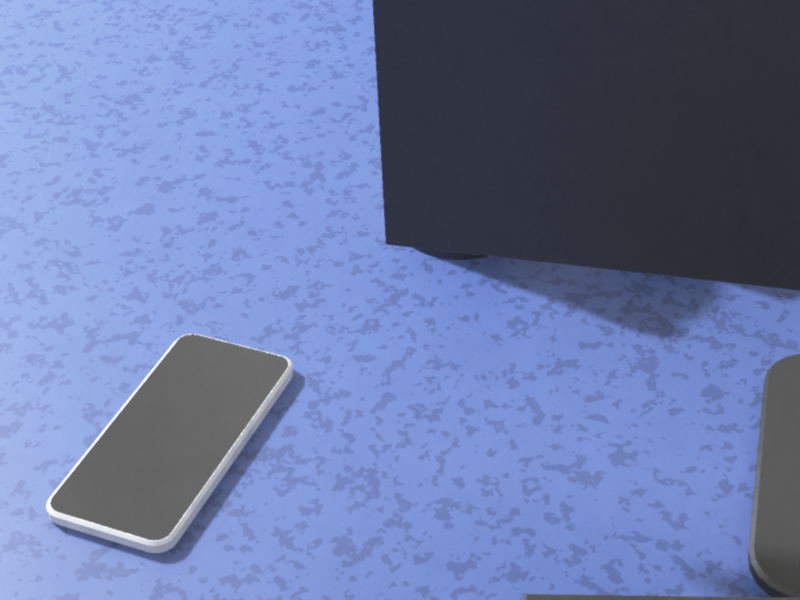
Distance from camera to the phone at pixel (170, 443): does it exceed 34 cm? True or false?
True
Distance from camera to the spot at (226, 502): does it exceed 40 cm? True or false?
True
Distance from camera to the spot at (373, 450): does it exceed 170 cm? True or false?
False
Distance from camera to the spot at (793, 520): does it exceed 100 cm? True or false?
False
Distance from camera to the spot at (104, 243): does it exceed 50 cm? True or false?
True
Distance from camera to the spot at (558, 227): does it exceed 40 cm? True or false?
True
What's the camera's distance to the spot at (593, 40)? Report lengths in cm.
About 66.3 cm
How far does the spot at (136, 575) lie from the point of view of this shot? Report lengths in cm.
About 75.8 cm
